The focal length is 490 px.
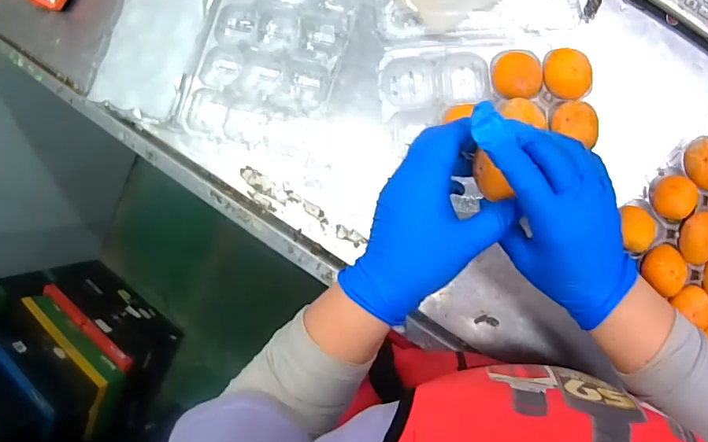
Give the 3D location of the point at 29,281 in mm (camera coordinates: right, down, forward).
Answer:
(-974, 161, 1214)

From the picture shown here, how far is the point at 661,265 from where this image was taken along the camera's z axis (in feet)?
1.31

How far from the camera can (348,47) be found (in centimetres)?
49.3

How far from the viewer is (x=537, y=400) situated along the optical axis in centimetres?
26.2

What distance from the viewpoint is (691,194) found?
15.47 inches

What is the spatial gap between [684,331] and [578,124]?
0.692 ft

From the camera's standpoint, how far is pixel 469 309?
490 mm

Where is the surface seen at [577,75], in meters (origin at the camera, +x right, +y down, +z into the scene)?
(0.211, -0.142, 0.413)

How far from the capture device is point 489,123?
0.29 metres

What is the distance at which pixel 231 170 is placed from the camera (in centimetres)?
54.0

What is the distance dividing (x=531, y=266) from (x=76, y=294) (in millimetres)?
1379

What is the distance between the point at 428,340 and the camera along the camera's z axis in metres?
0.48

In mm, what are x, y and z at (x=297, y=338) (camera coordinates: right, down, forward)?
(-40, 84, 339)

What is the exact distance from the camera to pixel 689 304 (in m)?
0.39
